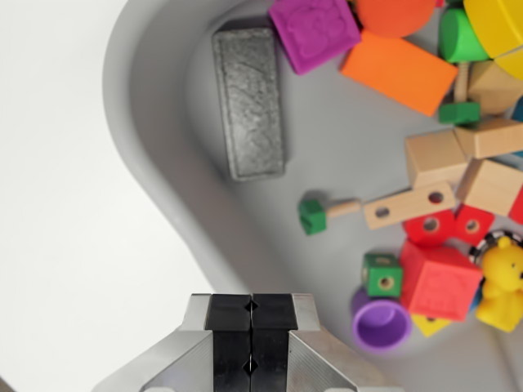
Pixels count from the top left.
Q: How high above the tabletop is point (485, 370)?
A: 3.3 cm.
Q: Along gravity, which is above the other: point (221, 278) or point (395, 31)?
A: Point (221, 278).
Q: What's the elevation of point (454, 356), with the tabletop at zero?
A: 1.5 cm.
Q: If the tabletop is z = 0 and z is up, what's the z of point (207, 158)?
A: 1.6 cm.
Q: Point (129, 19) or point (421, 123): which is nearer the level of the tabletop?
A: Point (421, 123).
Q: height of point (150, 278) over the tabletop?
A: 0.0 cm.
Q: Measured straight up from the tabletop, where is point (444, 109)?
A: 1.5 cm.
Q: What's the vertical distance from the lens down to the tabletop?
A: 39.0 cm.
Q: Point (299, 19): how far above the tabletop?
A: 5.0 cm.
